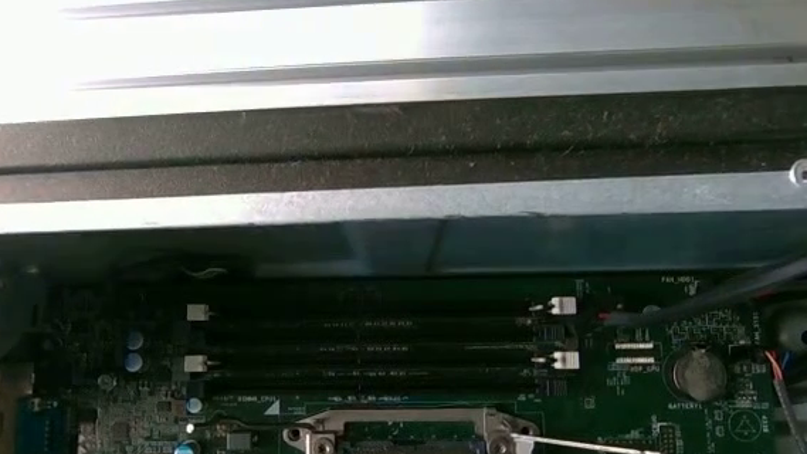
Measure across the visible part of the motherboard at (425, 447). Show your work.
Actual span ~ 30.4 cm
Edge pixels: (17, 449), (775, 447)
Span in pixels = sqrt((775 - 17)**2 + (449 - 447)**2) = 758 px
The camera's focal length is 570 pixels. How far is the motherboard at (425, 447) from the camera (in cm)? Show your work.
Distance from the camera = focal length * actual span / span in pixels = 570 * 30.4 / 758 = 22.9 cm
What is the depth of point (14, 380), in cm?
22.6
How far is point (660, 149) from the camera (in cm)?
8.5
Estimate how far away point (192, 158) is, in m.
0.090
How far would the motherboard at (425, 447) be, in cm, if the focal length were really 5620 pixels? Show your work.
Distance from the camera = focal length * actual span / span in pixels = 5620 * 30.4 / 758 = 225.4 cm
